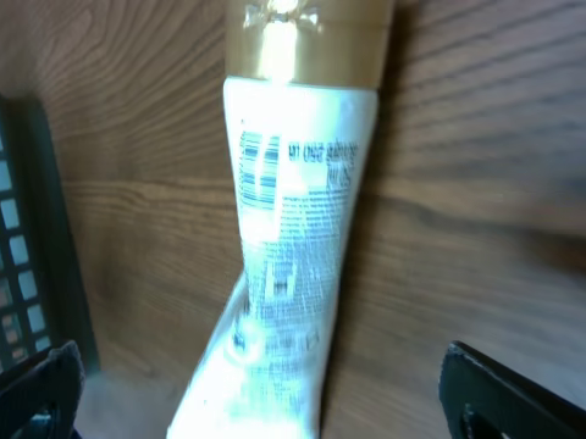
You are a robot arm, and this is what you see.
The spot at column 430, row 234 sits 13.4 cm from the camera.
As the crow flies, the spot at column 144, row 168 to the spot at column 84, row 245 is 17.4 cm.
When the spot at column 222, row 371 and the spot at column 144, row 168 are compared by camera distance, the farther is the spot at column 144, row 168.
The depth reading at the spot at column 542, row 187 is 11.0 cm.
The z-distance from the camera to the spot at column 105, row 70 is 26.7 cm.
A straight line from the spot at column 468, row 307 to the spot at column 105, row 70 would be 26.7 cm long.
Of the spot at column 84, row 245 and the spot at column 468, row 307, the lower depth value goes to the spot at column 468, row 307.
